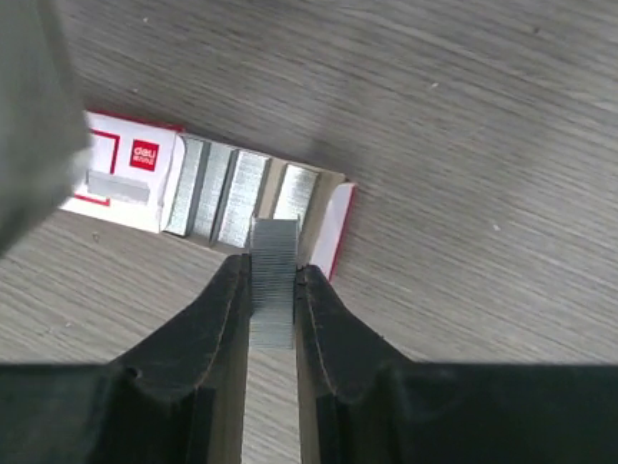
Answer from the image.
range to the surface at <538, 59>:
18.3 centimeters.
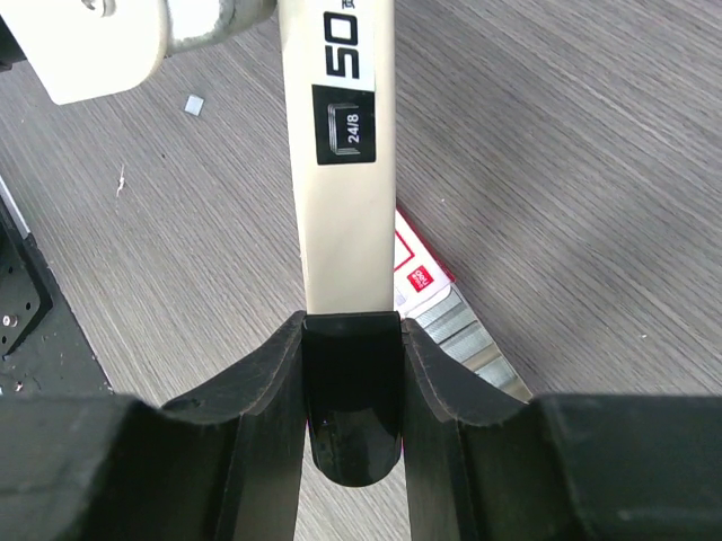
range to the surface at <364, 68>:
10.1 centimeters.
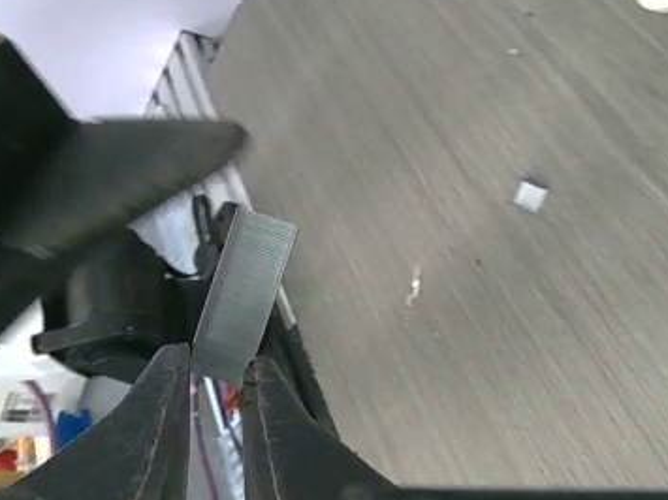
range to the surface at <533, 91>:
35.2 centimeters.
